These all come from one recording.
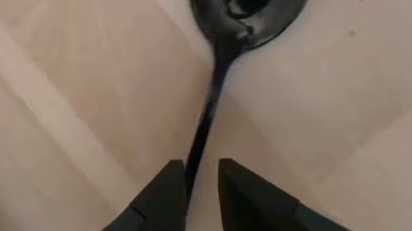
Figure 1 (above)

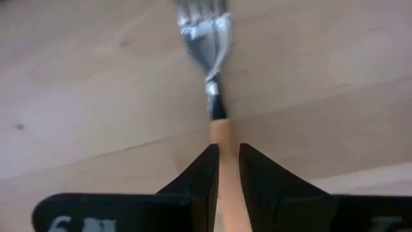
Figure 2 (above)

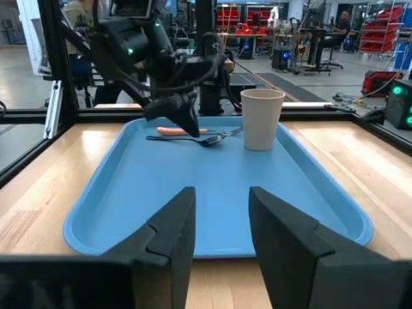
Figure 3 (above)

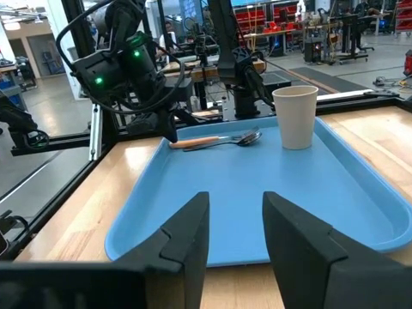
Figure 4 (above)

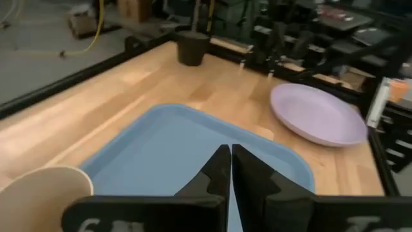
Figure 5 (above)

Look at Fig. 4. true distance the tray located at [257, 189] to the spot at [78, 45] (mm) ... 508
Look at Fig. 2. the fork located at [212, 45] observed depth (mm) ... 98
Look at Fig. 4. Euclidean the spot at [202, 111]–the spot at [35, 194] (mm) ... 2193
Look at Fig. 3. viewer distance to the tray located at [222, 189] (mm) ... 415
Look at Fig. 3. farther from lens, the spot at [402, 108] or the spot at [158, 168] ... spot at [402, 108]
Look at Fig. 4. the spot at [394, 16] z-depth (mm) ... 4537
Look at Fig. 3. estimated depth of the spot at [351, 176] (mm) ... 452
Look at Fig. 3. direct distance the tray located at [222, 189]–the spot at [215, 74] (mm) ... 190
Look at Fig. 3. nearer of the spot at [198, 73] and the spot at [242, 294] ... spot at [242, 294]
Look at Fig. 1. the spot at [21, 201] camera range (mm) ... 110
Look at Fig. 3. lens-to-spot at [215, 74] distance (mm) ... 460
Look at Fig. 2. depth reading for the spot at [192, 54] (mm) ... 101
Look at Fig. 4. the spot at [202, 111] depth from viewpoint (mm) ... 784
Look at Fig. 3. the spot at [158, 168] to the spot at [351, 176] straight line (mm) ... 314
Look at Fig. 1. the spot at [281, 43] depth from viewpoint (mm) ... 120
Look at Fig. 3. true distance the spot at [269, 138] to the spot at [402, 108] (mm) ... 2802
